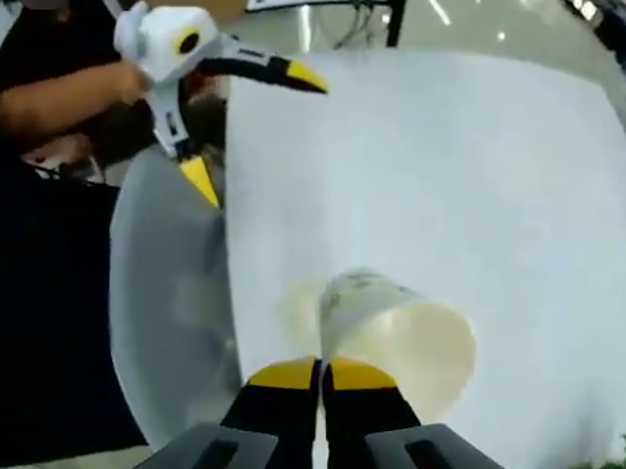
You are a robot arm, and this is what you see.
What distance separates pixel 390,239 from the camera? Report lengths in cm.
43.1 cm
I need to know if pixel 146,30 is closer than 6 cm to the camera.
No
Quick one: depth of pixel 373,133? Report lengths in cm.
47.3 cm
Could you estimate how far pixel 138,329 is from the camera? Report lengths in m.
0.313 m
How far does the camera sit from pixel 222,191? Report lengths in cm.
47.3 cm
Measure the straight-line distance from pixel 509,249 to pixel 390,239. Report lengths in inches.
8.8 in
